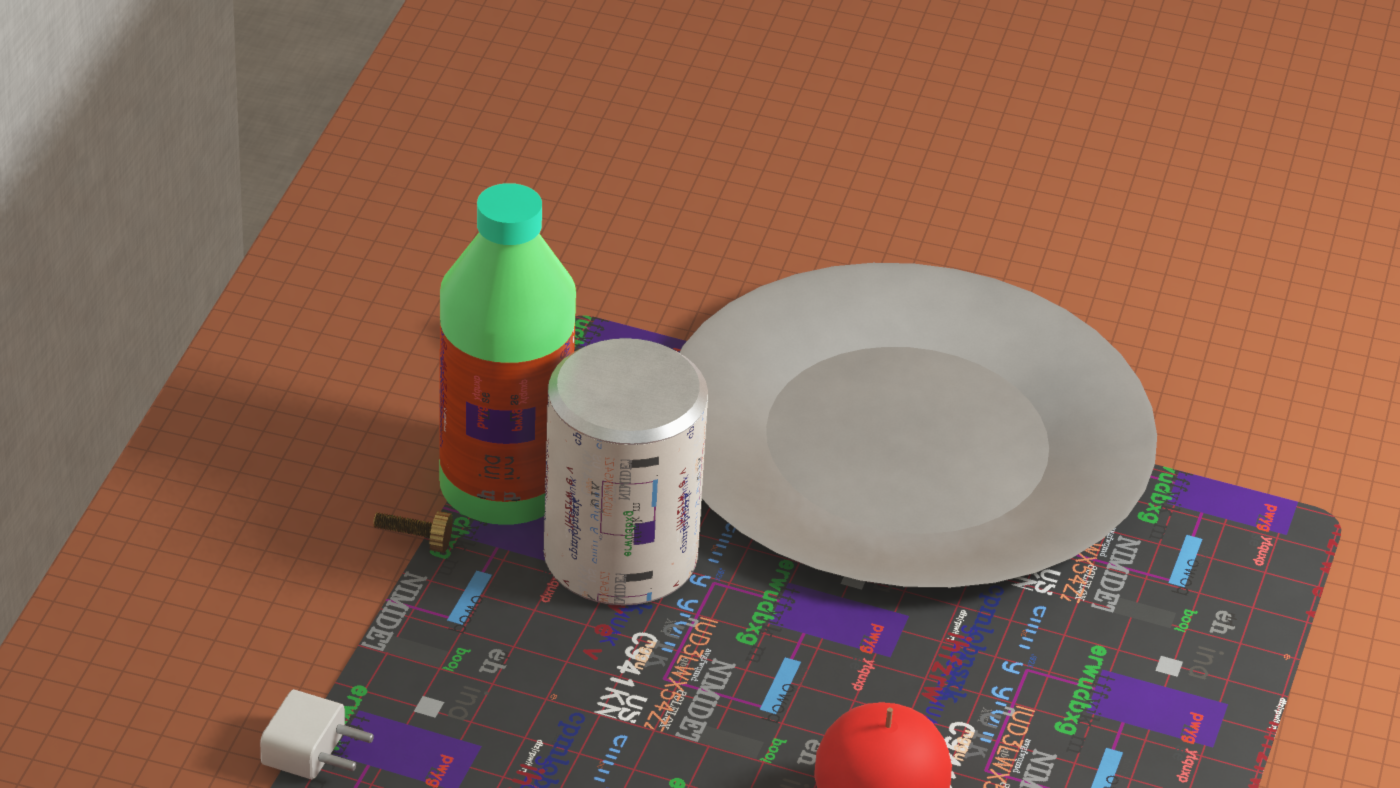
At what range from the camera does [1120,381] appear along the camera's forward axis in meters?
1.870

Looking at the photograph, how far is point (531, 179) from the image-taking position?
2.003 m

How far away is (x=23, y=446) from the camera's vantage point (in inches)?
92.39

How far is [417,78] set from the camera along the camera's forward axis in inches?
81.46

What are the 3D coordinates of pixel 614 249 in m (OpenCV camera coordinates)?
(-0.045, -0.077, 1.960)

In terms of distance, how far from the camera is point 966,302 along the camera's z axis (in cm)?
191.6

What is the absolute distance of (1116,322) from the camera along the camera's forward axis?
1933mm

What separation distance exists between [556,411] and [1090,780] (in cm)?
29.6

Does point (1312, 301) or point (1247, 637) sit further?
point (1312, 301)

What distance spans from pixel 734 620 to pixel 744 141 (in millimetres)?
382

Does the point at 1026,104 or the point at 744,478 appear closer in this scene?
the point at 744,478

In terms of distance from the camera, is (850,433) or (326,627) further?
(850,433)

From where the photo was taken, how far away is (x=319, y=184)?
1991 millimetres

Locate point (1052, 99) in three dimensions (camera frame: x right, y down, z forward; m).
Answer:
(0.199, -0.166, 2.083)

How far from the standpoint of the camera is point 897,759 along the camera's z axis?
63.40 inches

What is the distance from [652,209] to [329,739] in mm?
439

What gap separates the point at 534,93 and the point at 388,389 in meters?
0.267
